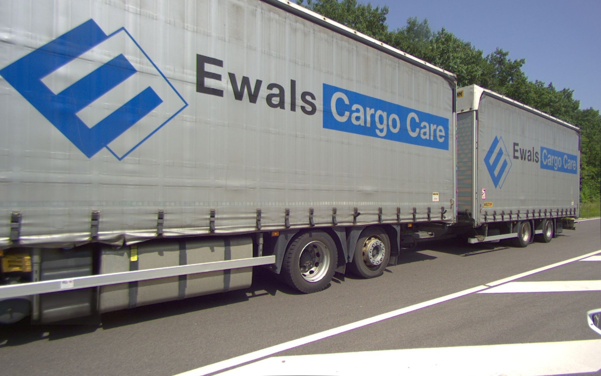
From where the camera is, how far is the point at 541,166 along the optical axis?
32.0 ft

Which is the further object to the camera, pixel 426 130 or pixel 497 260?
pixel 497 260

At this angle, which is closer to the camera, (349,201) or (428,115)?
(349,201)

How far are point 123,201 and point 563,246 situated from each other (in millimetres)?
10707

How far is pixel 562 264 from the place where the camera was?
6.27 metres

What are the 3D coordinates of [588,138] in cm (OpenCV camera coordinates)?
(3747, -652, 4040)

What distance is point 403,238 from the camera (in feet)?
19.8

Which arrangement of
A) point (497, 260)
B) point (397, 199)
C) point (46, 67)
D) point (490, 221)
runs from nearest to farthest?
point (46, 67) → point (397, 199) → point (497, 260) → point (490, 221)

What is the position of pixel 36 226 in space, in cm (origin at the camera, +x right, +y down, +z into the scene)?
(-239, 31, 277)

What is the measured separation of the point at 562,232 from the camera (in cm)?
1185

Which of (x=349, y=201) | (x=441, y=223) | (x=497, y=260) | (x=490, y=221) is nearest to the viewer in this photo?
(x=349, y=201)

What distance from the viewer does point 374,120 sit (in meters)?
5.35

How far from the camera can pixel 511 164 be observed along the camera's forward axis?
338 inches

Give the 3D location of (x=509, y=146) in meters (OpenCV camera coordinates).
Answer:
(5.60, -1.14, 8.33)

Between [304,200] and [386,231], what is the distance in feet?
6.39

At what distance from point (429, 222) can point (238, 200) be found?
5413mm

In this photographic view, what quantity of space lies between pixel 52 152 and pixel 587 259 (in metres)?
9.74

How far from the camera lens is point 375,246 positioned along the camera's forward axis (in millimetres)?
5481

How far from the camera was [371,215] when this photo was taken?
5287mm

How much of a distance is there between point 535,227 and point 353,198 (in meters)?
8.06

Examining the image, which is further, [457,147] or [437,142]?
[457,147]

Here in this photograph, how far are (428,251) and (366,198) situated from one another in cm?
345

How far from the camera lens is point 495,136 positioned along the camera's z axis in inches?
314
